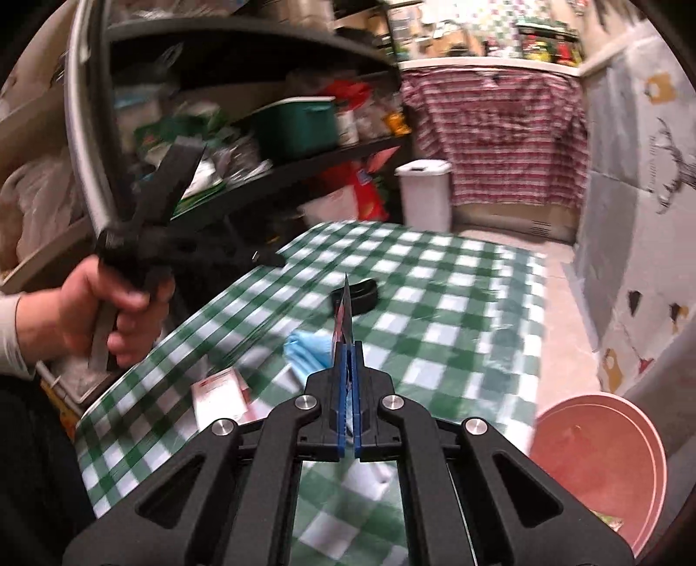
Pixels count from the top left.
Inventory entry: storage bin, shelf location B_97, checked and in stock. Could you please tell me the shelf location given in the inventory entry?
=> The shelf location given is B_97.
how far is it the spot located at 344,313 to the point at 508,101
Measure in cm. Answer in JSON.
=> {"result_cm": 117.1}
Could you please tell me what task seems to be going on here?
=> Handling items on a table with a gripper
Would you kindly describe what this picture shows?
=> A dark gripper reaches over a table with a green-and-white checked cover, while a hand on the left holds a black device near cluttered shelves.
Need depth of the point at 421,433 from the camera. Measure in cm. Answer in JSON.
=> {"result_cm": 6.3}
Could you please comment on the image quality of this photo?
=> The view is wide-angle with dark rounded corners, and parts of it look a little soft or blurred.
